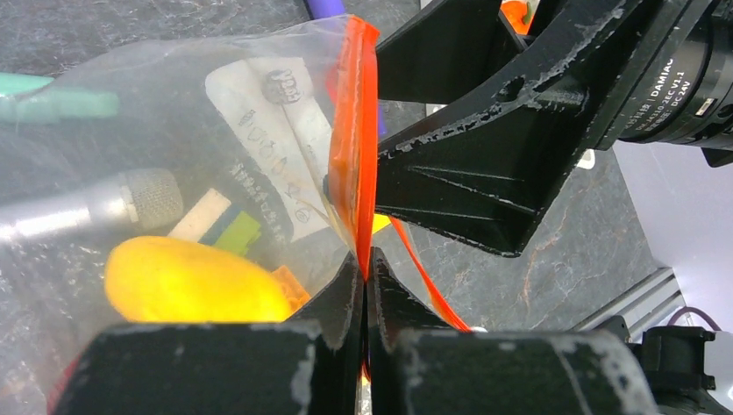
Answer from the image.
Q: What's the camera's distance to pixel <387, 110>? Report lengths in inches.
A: Its depth is about 17.1 inches.
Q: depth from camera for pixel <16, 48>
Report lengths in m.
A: It's roughly 0.281 meters from the lens.
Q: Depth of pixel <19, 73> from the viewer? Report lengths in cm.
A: It's roughly 27.9 centimeters from the lens.
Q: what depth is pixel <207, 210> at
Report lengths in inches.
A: 11.2 inches, roughly.
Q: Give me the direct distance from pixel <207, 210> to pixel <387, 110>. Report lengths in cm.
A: 23.6 centimeters or so.
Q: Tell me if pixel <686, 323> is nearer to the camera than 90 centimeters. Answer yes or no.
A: Yes
